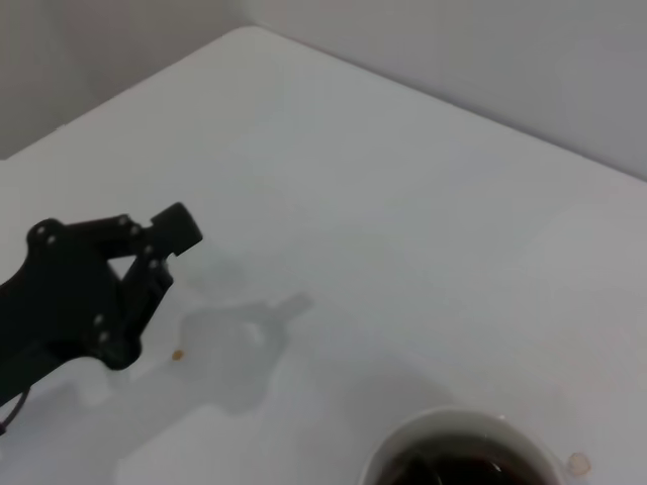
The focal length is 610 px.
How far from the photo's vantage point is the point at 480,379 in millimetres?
343

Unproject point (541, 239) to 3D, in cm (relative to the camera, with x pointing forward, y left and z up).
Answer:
(40.4, -13.8, 0.3)

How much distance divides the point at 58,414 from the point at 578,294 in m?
0.32

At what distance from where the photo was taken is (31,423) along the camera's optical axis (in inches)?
14.79

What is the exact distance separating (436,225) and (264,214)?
13.1 centimetres

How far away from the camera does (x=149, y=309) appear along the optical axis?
282 millimetres

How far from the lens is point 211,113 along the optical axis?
57.6cm

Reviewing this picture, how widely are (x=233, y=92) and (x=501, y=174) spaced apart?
0.917 feet

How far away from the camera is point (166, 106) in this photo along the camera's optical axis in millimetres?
599

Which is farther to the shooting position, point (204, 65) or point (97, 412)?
point (204, 65)

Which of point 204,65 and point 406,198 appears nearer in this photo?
point 406,198

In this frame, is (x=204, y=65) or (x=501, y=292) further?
(x=204, y=65)

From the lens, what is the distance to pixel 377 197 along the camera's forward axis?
0.46 m

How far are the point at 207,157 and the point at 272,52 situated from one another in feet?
0.56

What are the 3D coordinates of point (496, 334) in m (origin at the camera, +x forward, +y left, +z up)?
(0.361, -0.098, -0.053)

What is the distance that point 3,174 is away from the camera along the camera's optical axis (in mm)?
568

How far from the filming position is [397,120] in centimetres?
51.8

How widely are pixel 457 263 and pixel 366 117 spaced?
0.18 metres

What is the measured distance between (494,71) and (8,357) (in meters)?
0.38

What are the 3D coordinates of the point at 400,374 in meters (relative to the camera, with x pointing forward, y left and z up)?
(0.354, -0.041, -0.075)

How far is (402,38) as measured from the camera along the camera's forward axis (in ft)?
1.74
